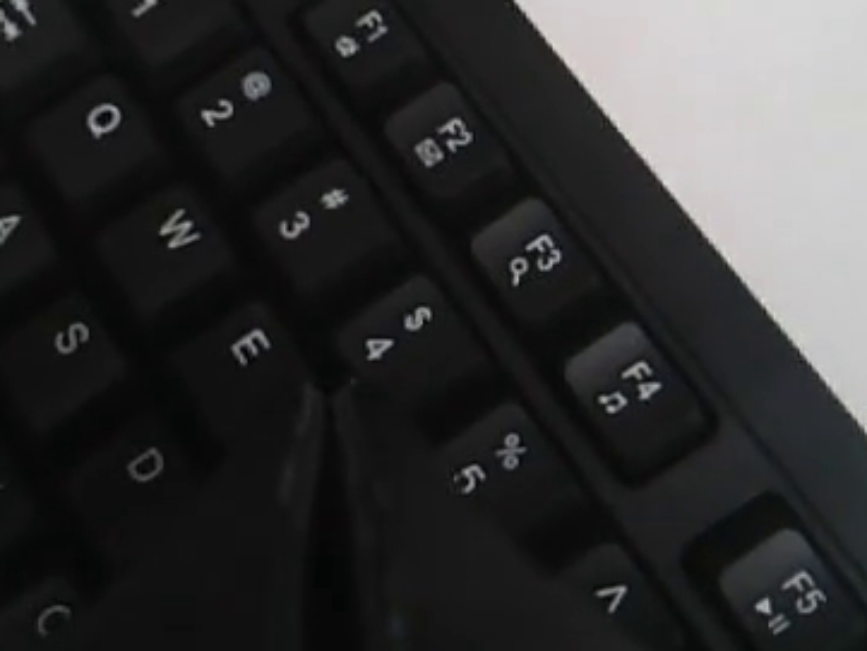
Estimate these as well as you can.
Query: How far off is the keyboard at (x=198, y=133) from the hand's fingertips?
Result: 0.060m.
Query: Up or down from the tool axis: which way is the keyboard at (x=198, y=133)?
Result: Up.
